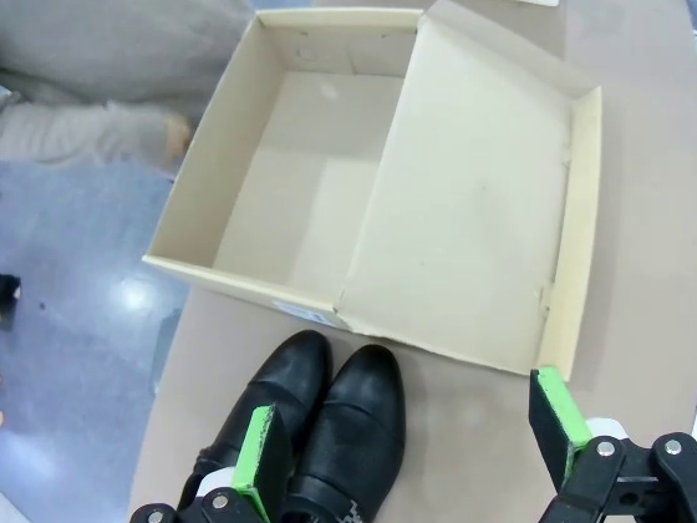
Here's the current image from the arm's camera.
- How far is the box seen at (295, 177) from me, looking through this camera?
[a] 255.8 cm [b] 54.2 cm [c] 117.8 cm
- [b]
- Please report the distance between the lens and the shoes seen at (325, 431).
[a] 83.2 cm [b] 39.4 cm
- [b]
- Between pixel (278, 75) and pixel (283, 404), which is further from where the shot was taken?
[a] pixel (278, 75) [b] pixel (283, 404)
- [a]
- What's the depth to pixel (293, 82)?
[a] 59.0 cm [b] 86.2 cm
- [a]
